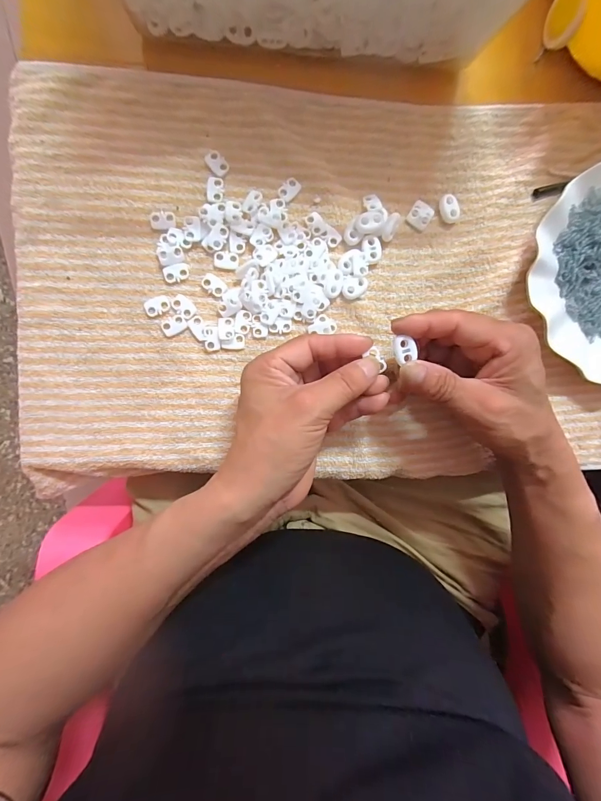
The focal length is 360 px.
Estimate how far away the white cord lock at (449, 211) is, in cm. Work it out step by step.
Endpoints: (449, 193), (449, 224)
True size ≈ 2.5 cm
Size in pixels = 224 - 193 = 31 px
Distance = focal length * true size / size in pixels = 360 * 2.5 / 31 = 29.0 cm
